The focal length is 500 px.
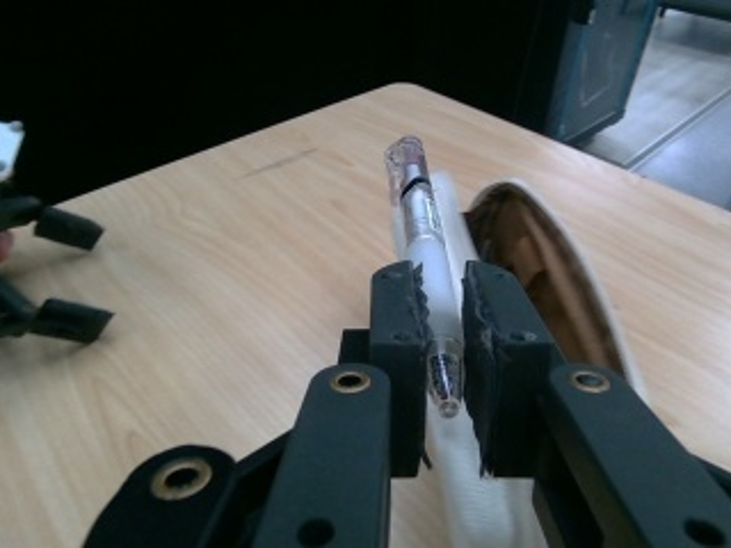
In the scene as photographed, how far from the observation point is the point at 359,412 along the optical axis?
0.065 m

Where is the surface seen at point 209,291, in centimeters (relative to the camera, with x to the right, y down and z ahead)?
(-11.1, 1.2, 36.2)

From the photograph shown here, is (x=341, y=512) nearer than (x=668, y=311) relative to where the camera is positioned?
Yes

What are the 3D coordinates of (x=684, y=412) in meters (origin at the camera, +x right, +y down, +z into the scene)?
(0.184, 0.080, 0.273)

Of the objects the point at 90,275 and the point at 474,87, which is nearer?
the point at 90,275

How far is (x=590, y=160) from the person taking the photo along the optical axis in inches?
19.20

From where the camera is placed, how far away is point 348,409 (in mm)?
66

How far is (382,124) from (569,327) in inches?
15.89

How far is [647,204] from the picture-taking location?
43.0 cm

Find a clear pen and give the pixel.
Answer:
(419, 243)

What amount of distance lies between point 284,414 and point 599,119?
1815 mm

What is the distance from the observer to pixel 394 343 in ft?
0.254

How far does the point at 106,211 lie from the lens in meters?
0.442

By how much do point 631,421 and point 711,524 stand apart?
0.054ft

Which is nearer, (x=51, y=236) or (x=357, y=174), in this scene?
(x=51, y=236)

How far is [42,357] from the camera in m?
0.323

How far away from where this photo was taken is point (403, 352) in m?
0.077

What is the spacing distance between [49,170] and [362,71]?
2.599ft
